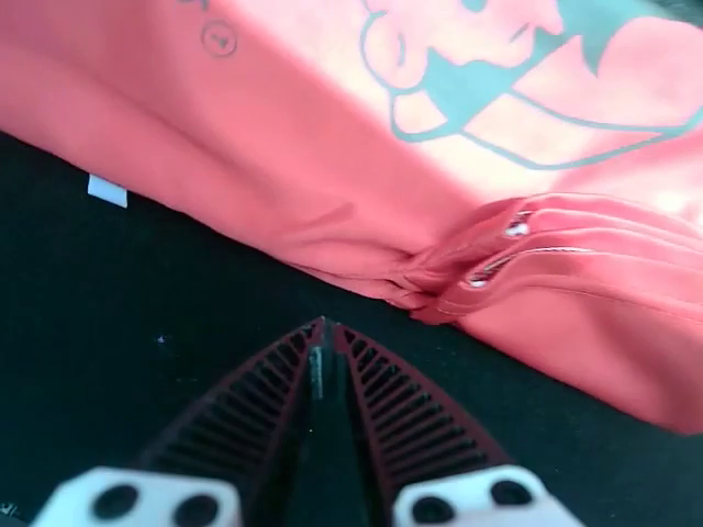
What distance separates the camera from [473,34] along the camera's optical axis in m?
0.156

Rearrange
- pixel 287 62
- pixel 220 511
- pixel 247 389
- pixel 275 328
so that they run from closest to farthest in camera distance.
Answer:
pixel 220 511, pixel 247 389, pixel 287 62, pixel 275 328

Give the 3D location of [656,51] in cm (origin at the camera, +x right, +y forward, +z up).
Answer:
(9.3, 15.7, 6.7)

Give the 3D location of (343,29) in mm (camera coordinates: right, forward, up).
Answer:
(-6, 154, 73)

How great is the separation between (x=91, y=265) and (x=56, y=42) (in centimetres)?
8.2

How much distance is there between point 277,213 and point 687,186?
0.144 metres

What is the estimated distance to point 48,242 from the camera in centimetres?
19.2

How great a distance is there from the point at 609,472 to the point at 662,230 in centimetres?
13.7

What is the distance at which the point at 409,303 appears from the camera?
19.4 cm

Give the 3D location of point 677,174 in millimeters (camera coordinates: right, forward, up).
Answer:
(110, 173, 31)

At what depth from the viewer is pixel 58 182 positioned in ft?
0.598

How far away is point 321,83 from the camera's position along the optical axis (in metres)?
0.157

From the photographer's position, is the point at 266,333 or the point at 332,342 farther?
the point at 266,333

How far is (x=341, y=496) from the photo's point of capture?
0.247 metres

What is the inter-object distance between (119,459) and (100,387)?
0.140 feet

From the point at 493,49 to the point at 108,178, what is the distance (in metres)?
0.140

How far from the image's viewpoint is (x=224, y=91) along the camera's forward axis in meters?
0.157

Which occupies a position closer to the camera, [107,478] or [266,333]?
[107,478]

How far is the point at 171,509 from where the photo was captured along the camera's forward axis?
70mm

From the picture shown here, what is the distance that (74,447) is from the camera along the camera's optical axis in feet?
0.769

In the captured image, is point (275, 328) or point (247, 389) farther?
point (275, 328)

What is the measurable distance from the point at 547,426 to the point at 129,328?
19.0 cm

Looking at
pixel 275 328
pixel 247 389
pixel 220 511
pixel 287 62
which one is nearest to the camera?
pixel 220 511
